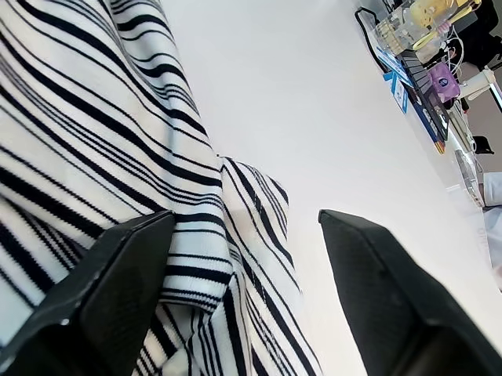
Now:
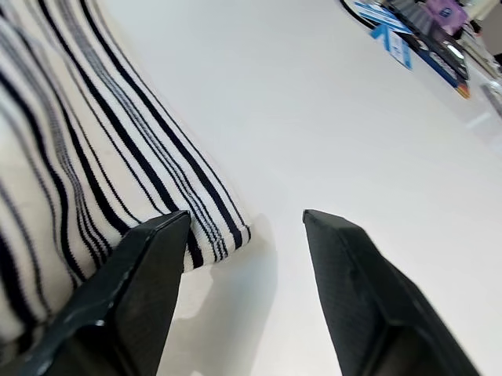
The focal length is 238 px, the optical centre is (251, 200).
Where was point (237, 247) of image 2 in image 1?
moved
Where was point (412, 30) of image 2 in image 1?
[413, 85]
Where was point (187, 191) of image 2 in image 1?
moved
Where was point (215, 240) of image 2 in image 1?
moved
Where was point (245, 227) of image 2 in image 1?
moved
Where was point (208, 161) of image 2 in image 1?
moved
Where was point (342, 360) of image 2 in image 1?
on the gripper
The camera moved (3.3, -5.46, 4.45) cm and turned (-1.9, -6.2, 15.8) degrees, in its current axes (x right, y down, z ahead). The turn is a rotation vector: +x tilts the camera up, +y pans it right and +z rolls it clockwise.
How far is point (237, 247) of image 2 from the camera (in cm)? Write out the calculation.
Match in image 1: it moved, so can't triangulate
Estimated depth ≈ 10.7 cm
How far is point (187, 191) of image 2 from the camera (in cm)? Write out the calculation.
Match in image 1: it moved, so can't triangulate
Estimated depth ≈ 10.8 cm
